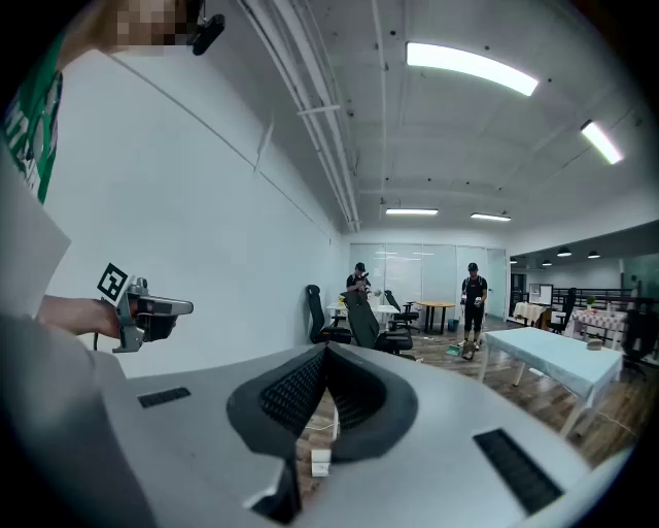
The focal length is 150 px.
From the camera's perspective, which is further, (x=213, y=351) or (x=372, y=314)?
(x=372, y=314)

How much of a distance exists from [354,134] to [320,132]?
4.342 feet

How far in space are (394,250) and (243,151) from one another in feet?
13.495

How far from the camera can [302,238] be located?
2.039 metres

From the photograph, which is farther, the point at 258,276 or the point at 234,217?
the point at 258,276

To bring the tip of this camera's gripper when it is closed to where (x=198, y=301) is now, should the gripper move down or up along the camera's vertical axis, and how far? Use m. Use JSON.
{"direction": "down", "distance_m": 0.142}

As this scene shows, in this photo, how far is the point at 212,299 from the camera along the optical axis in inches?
32.19

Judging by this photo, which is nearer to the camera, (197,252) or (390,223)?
(197,252)

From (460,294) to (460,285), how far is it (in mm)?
260

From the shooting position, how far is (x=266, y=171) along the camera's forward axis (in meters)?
1.236

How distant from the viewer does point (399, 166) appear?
9.214 feet

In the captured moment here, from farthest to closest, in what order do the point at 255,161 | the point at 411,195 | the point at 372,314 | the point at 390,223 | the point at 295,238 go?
the point at 390,223, the point at 411,195, the point at 372,314, the point at 295,238, the point at 255,161

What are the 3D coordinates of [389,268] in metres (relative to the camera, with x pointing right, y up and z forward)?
(1.701, -0.039, 4.160)

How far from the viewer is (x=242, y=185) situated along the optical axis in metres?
1.000

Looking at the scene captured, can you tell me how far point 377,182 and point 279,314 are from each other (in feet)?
11.792

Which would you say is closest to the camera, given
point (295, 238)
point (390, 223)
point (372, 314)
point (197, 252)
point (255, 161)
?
point (197, 252)

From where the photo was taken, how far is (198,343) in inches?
27.05

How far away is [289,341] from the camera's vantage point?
1733 mm

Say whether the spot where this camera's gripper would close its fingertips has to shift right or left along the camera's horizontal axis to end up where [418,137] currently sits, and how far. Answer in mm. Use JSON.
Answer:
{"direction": "right", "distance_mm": 1535}

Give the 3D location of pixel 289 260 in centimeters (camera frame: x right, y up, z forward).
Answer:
(-44.4, 7.8, 174.5)

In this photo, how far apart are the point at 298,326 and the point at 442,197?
14.576 feet

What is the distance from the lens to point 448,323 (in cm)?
319.2

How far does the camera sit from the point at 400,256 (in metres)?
4.122

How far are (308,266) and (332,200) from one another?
1988 millimetres

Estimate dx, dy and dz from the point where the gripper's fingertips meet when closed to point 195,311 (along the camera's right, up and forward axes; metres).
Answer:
(-0.740, -0.197, 0.588)

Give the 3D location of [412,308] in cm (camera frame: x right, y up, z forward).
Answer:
(223.2, -110.9, 378.4)

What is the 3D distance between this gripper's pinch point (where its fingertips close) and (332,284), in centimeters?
349.4
